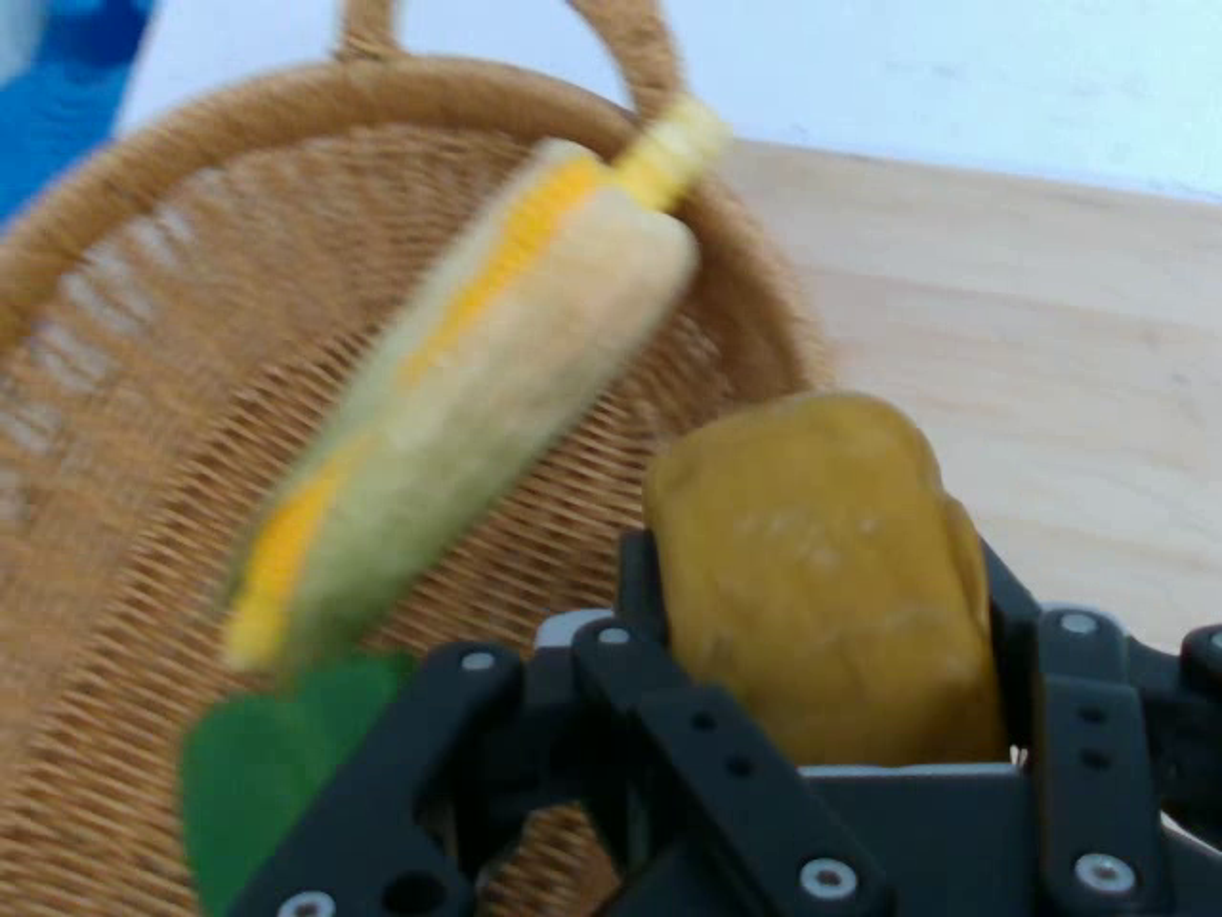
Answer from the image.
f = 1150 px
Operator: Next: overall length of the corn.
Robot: 8.0 in
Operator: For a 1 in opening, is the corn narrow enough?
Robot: nope
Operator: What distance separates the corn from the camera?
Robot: 11.7 in
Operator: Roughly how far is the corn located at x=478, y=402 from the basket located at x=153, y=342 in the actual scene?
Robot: 5.4 in
